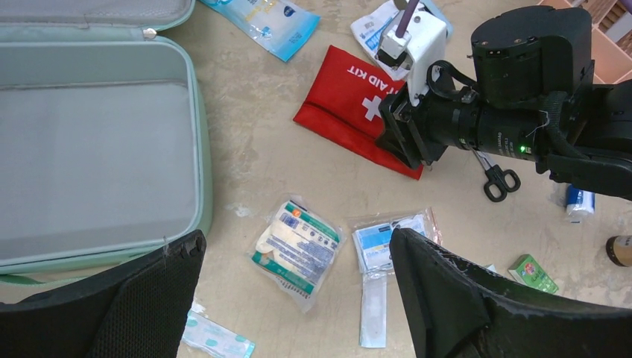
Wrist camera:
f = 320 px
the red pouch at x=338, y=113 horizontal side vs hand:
right
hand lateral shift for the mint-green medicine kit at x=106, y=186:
left: 9 in
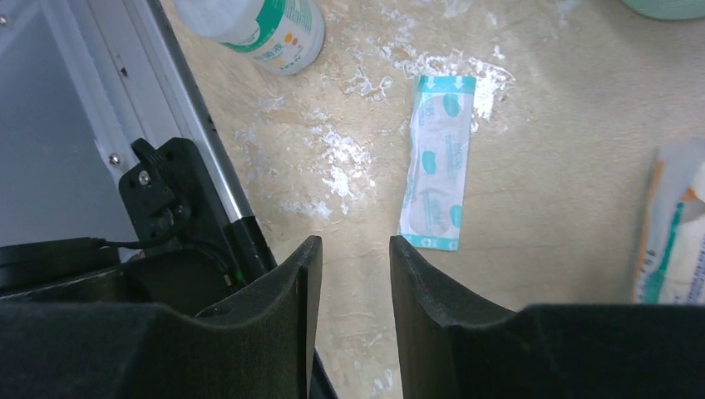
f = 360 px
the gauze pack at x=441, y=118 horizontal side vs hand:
right
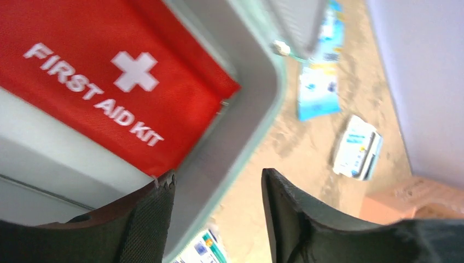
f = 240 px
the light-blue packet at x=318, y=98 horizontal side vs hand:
right
